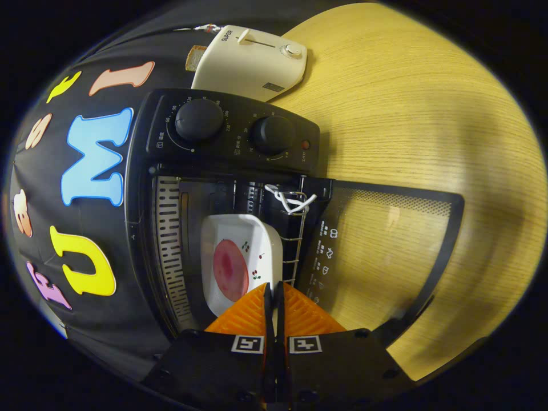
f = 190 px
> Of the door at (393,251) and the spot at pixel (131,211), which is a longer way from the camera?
The door at (393,251).
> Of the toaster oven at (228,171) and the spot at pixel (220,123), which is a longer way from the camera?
The toaster oven at (228,171).
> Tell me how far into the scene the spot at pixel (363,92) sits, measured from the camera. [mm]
146 mm.
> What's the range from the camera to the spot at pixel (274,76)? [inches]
7.9 in.
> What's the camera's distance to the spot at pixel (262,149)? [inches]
5.9 in.
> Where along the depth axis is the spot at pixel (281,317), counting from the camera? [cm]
8.7 cm.
